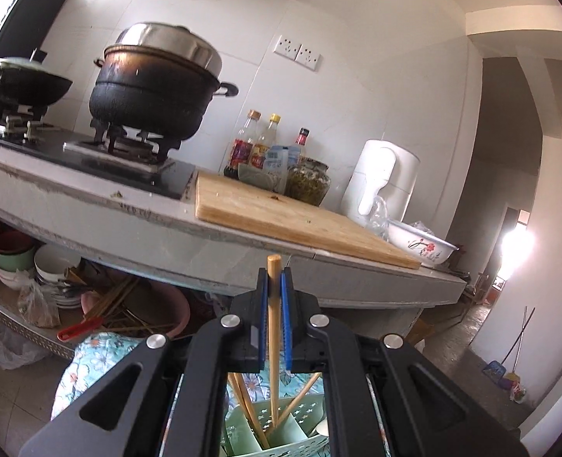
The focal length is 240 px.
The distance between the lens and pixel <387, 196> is 70.5 cm.
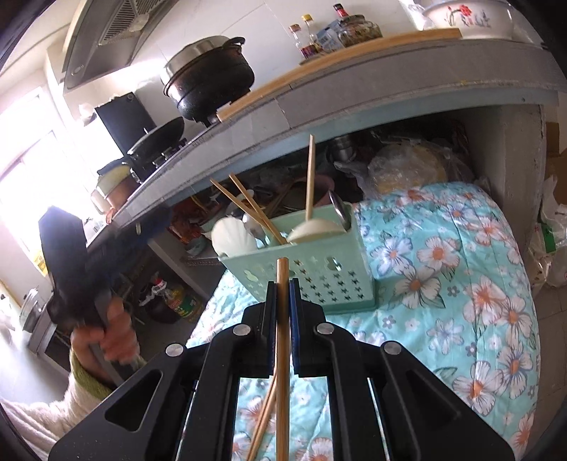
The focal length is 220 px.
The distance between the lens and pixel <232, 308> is 40.4 cm.
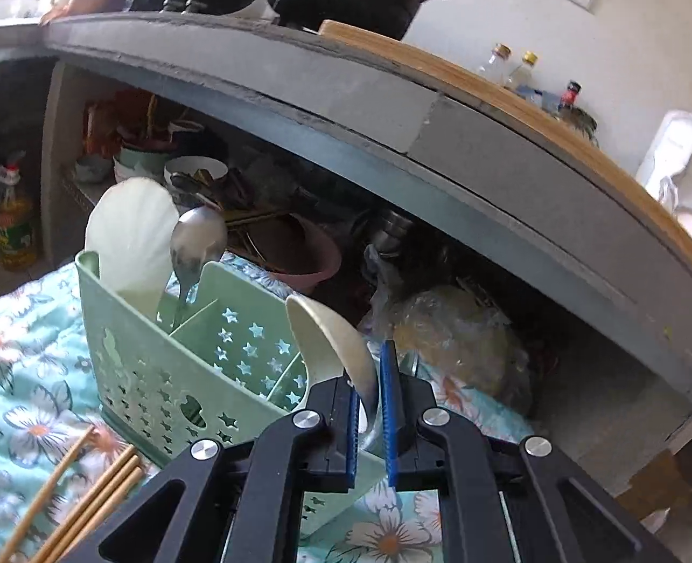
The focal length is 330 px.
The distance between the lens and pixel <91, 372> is 20.8 cm.
